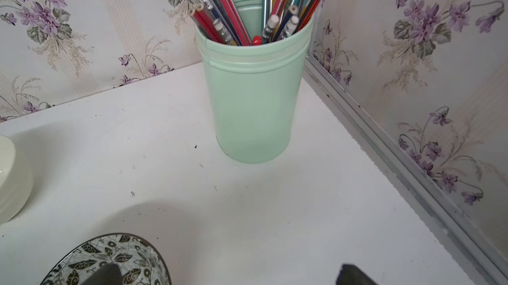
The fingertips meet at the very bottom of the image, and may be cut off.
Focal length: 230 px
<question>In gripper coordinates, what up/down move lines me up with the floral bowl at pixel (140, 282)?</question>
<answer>Down 12.0 centimeters</answer>
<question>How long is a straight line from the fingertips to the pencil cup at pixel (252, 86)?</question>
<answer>14.8 centimeters</answer>
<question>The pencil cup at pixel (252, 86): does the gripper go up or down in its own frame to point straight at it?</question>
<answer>Up</answer>
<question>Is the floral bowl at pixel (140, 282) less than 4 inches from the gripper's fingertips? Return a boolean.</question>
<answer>False</answer>
